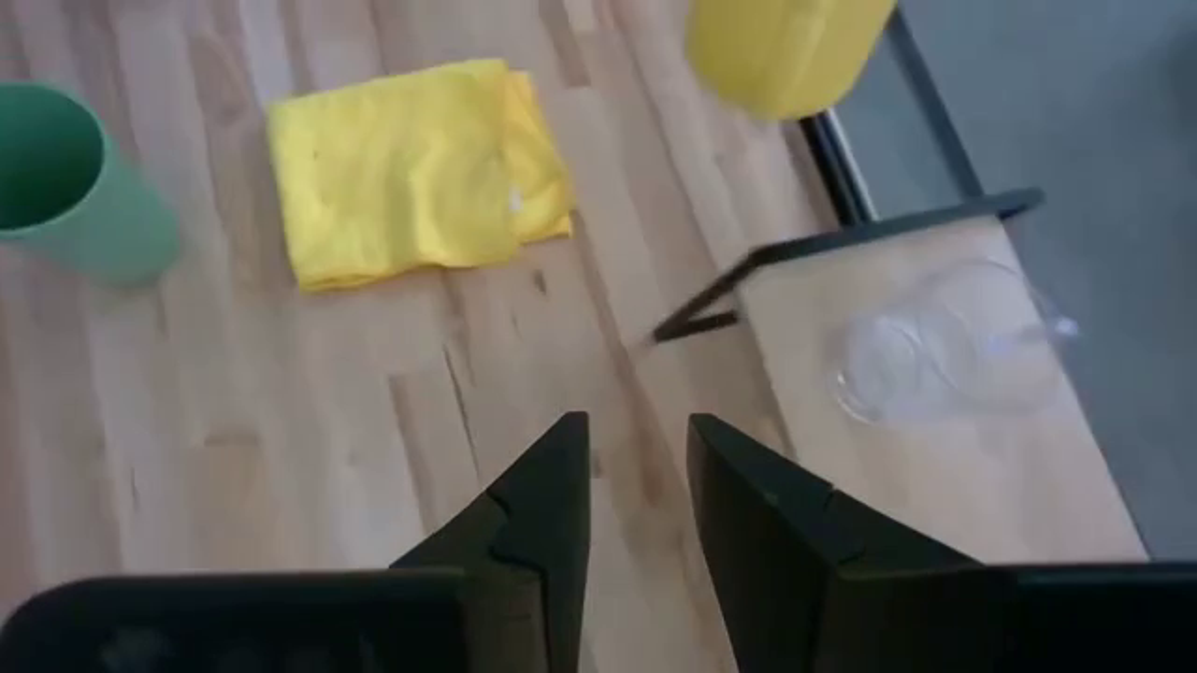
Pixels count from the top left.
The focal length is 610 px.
Q1. in this photo, which way does the green cup at column 85, row 214 have to slide to end up at the yellow cloth at column 421, row 174: right or left?
A1. right

Q2. Would a finger opening of 34 cm be wide enough for the yellow cloth at column 421, row 174?
A2. yes

Q3. Measured from the camera, is the yellow cloth at column 421, row 174 closer or farther than the green cup at column 85, row 214?
A3. farther

